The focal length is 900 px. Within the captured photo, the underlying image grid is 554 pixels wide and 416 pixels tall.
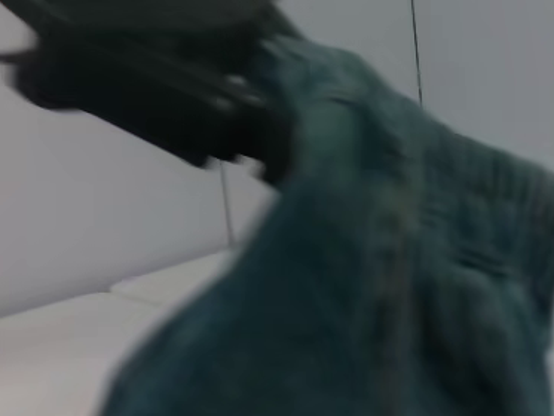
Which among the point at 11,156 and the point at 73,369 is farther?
the point at 11,156

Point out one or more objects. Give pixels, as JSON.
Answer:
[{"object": "puckered waist", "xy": [489, 189]}]

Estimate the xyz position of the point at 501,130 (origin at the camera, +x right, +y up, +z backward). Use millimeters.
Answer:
(299, 104, -1184)

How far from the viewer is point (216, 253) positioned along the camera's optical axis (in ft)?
3.413

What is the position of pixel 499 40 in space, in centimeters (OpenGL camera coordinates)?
(29.1, 21.8, -115.5)

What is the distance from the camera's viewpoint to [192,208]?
1013mm

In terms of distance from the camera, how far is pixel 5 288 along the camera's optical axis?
0.898 m

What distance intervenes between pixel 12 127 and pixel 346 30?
0.441 metres

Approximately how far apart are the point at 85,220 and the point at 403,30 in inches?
19.77

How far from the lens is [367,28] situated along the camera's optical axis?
1138 millimetres

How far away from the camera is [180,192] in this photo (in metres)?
1.001

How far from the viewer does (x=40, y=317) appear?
88.9 cm

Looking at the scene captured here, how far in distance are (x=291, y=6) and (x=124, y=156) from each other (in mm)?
279

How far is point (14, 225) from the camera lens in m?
0.893

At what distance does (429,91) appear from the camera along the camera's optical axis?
1232 millimetres

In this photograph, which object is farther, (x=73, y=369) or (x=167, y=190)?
(x=167, y=190)

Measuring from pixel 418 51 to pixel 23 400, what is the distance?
755 millimetres
